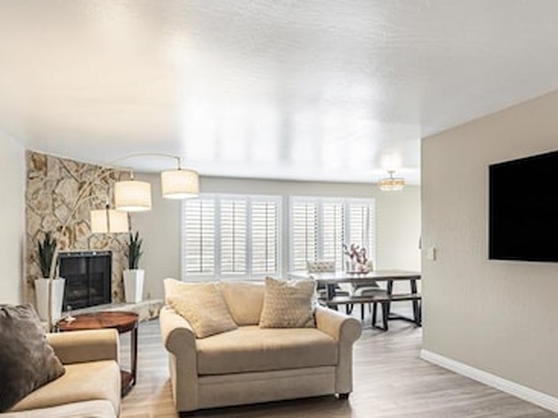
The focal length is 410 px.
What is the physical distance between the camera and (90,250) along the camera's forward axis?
5.38 metres

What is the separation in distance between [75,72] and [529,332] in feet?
12.3

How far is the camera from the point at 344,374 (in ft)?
10.1

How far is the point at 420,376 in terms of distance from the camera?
3.66 meters

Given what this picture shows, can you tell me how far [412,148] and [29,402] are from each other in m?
4.40

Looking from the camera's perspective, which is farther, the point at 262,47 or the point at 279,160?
the point at 279,160

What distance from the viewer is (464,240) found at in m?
3.81

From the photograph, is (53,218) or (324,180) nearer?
(53,218)

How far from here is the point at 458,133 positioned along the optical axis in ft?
13.0

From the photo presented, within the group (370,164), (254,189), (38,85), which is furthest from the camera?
(254,189)

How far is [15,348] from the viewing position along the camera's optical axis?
6.13ft

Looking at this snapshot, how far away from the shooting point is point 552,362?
3.03 metres

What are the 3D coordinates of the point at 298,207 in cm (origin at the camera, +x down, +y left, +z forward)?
(0, -32, 735)

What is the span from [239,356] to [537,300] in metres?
2.27

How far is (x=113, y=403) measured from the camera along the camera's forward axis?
197 cm

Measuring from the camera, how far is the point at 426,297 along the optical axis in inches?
165

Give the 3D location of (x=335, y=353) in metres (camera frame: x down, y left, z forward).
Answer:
(1.11, -0.42, 3.06)

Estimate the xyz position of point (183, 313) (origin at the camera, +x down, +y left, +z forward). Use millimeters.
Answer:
(844, 772, 3124)

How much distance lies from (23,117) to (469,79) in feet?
11.5

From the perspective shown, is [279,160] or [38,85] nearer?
[38,85]

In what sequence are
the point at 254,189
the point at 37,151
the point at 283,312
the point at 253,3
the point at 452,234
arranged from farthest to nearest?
the point at 254,189 > the point at 37,151 > the point at 452,234 > the point at 283,312 > the point at 253,3

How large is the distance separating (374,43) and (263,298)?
7.24ft

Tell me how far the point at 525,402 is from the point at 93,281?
5016 millimetres
